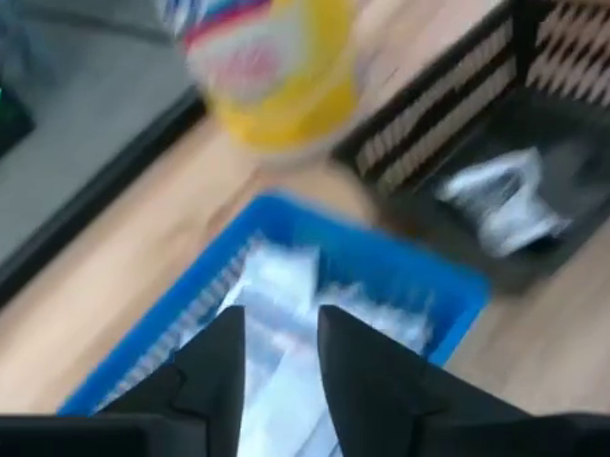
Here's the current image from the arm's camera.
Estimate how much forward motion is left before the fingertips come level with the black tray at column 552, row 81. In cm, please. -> roughly 18.2 cm
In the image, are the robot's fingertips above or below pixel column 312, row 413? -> above
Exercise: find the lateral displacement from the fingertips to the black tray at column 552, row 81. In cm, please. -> right by 17.1 cm
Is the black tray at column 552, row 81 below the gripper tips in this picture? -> no
